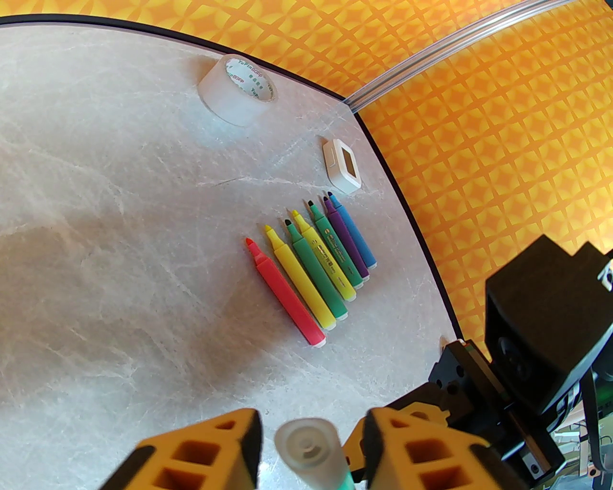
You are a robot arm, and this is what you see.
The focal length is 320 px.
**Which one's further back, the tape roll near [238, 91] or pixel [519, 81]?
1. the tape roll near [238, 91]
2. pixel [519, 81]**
2.

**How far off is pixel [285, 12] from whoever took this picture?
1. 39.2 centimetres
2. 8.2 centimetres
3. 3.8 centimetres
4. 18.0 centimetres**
1.

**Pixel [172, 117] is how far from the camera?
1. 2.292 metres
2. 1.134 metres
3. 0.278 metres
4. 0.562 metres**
3.

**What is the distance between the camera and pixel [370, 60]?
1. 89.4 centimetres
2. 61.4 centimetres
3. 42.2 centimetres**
2.

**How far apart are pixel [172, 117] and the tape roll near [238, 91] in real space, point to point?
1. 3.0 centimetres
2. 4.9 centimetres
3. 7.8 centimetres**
3.

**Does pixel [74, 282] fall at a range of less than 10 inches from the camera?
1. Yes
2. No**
1.

